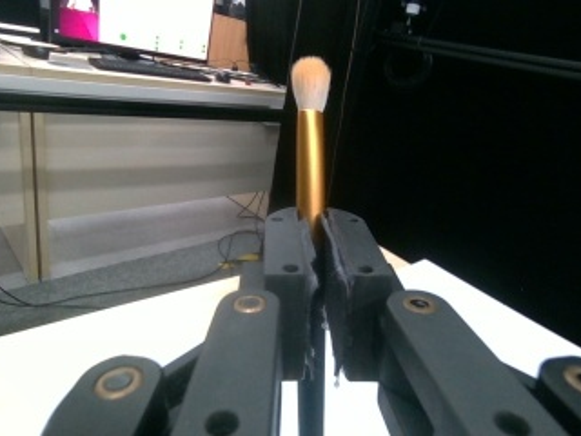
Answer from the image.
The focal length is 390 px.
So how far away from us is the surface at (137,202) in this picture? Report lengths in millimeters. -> 1526
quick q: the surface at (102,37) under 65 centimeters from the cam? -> no
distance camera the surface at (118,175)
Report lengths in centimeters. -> 142.0
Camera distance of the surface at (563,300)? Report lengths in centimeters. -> 105.3
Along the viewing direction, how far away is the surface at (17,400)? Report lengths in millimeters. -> 293
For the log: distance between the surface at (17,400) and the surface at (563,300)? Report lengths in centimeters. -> 120.0
